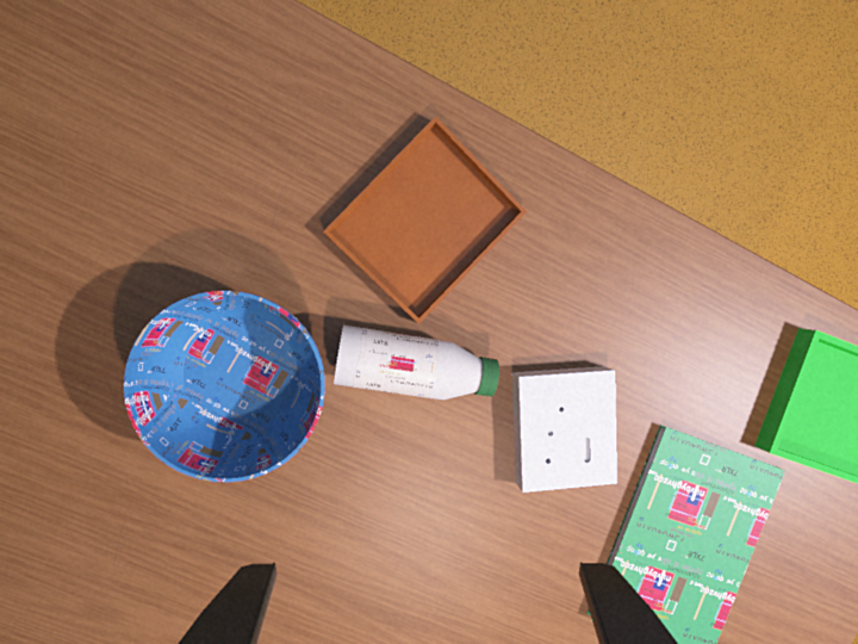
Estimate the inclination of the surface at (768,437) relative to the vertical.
1°
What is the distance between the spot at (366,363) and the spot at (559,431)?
16.9 cm
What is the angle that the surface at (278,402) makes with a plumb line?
90°
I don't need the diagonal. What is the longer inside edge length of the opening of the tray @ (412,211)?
11.7 cm
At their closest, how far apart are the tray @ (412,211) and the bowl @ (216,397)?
6.3 cm
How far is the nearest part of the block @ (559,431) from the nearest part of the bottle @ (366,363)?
2.1 cm
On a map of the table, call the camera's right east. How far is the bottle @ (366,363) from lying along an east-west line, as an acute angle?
10°
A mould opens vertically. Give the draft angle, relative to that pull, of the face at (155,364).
25°
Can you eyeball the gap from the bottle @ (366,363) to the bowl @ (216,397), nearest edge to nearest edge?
0.8 cm
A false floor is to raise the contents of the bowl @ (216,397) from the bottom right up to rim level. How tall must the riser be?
5.2 cm
